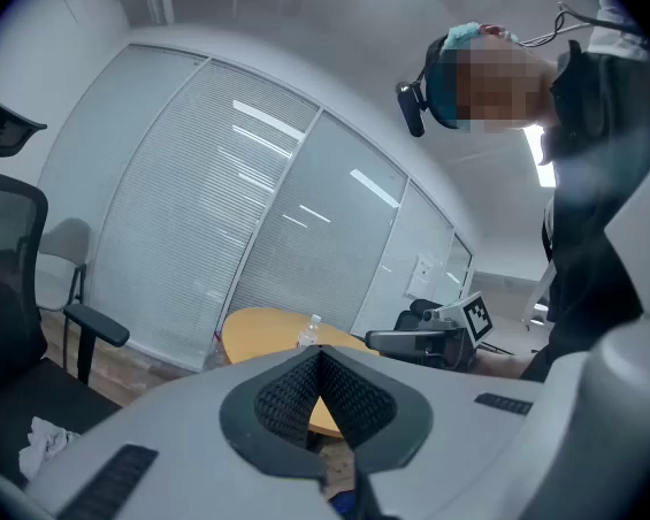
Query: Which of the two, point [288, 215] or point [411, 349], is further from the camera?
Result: point [288, 215]
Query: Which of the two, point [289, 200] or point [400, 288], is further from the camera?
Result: point [400, 288]
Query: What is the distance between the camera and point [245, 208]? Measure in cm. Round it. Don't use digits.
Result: one hundred eleven centimetres
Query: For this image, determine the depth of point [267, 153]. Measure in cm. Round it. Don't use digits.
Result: one hundred twelve centimetres
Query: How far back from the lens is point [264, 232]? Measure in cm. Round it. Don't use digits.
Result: one hundred seventeen centimetres
